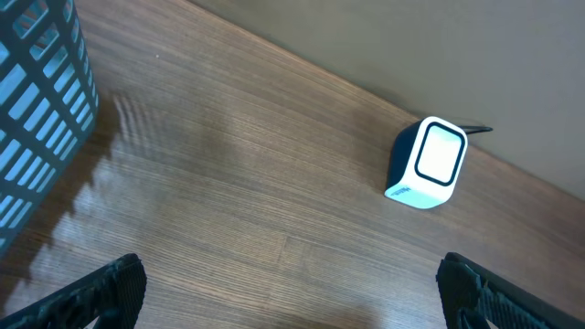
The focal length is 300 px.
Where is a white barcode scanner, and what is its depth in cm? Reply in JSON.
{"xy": [430, 149], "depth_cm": 42.7}
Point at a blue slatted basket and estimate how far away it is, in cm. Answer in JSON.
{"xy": [47, 86], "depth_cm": 22.0}
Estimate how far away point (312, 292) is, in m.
0.39
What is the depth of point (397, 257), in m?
0.45
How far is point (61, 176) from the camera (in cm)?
33.4
